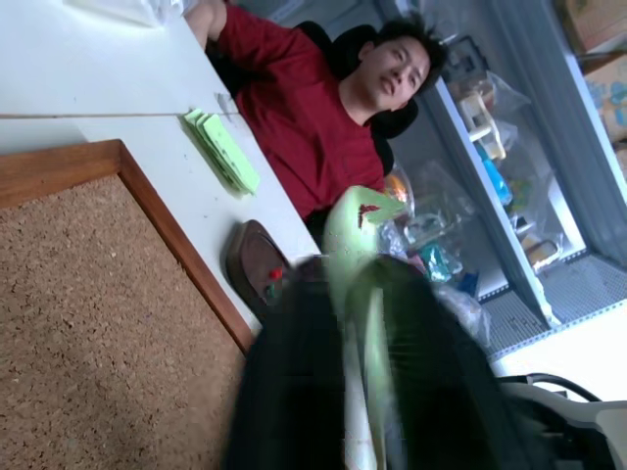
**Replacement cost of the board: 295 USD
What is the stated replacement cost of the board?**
295 USD

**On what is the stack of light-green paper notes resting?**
The stack of light-green paper notes is resting on the white table.

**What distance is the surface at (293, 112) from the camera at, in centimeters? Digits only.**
83.8

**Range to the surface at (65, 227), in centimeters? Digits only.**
16.4

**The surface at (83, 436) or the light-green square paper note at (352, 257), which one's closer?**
light-green square paper note at (352, 257)

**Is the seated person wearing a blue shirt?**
No, the seated person is wearing a red shirt.

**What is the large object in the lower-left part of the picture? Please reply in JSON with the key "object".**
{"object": "cork board with a brown wooden frame"}

